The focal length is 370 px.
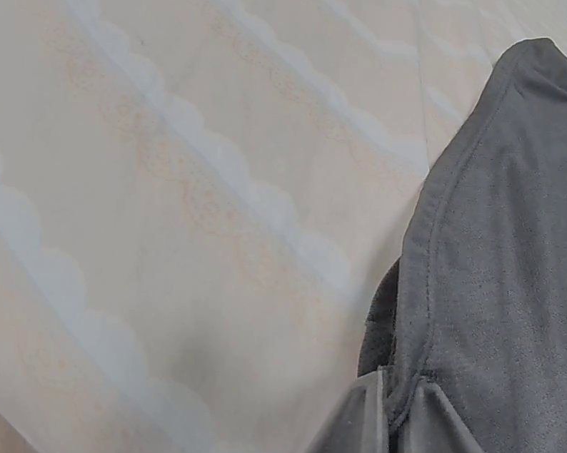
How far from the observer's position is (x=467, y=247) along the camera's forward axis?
148 mm

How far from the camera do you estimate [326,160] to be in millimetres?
168

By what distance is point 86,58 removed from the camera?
154 millimetres

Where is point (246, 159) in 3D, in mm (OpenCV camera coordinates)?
(-16, -28, 156)

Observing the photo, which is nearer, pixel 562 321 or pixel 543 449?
pixel 543 449

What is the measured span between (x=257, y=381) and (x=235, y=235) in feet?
0.171

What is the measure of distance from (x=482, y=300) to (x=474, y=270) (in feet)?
0.046

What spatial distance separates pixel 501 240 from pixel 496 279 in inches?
0.92

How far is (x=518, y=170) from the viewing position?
18.1 cm

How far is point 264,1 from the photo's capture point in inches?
8.14

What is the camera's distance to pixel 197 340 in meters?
0.121

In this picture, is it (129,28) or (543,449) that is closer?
(543,449)

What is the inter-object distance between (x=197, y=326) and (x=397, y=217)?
0.096 metres

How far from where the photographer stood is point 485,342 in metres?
0.129

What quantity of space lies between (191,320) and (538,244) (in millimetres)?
165

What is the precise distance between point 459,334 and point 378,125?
0.374ft

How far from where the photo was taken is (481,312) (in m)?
0.134

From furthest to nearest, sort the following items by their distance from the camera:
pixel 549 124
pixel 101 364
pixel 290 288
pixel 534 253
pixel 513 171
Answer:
pixel 549 124
pixel 513 171
pixel 534 253
pixel 290 288
pixel 101 364

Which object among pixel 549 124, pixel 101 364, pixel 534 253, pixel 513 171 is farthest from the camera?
pixel 549 124

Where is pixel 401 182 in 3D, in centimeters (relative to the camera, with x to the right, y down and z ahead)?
(5.7, -2.1, 17.3)

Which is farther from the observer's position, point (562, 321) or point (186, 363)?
point (562, 321)

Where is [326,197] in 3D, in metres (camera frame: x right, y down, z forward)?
(0.018, -0.012, 0.159)

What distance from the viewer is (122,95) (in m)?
0.152
